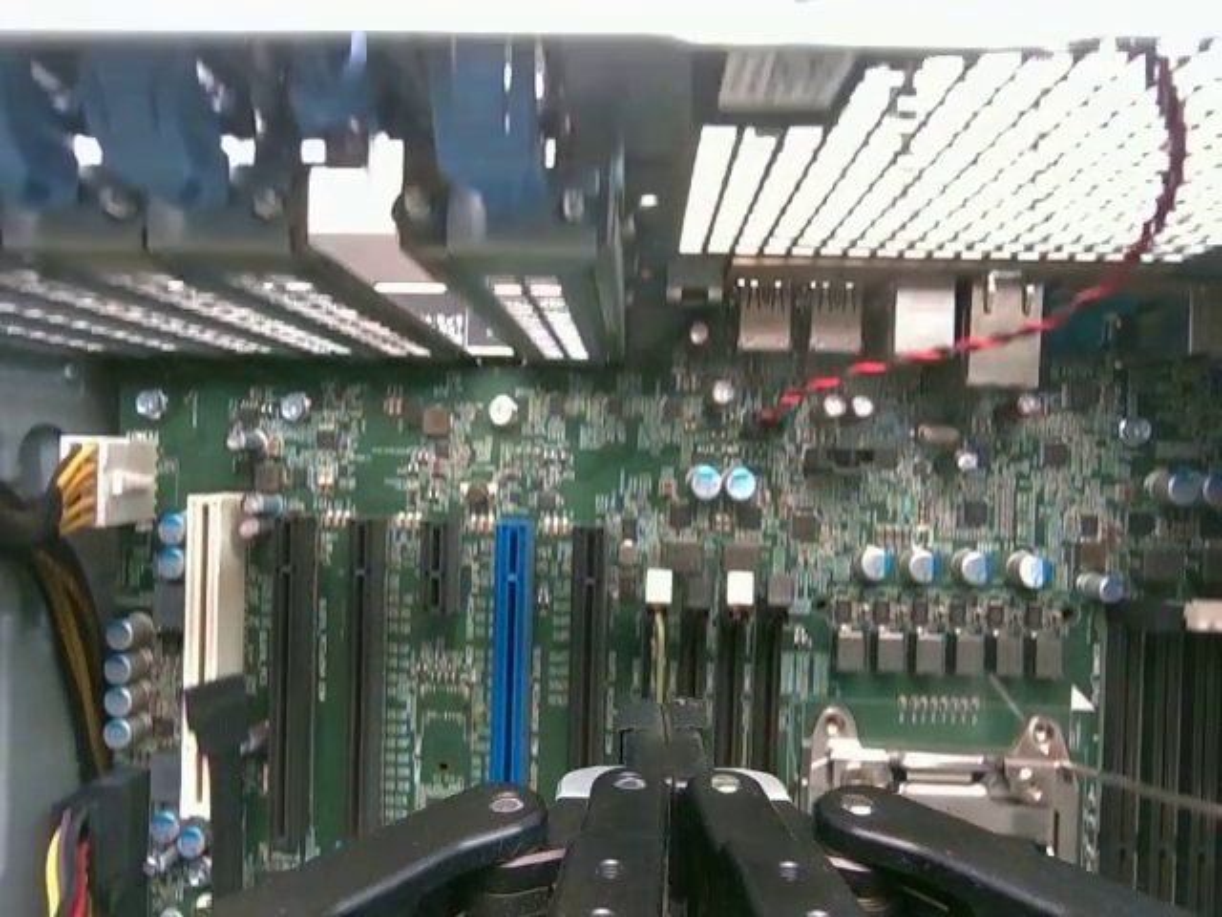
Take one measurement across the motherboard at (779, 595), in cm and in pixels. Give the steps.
Physical size ≈ 29.5 cm
Opposite edges: (127, 604), (1198, 590)
Size in the image = √((1198 - 127)² + (604 - 590)²) = 1071 px
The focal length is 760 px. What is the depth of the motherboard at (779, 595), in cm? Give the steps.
Depth = focal length × physical size / size in the image = 760 × 29.5 / 1071 = 20.9 cm
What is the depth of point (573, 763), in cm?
20.4
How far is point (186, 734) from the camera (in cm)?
19.5
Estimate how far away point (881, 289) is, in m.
0.183
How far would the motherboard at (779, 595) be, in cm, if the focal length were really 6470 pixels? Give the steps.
Depth = focal length × physical size / size in the image = 6470 × 29.5 / 1071 = 178.2 cm
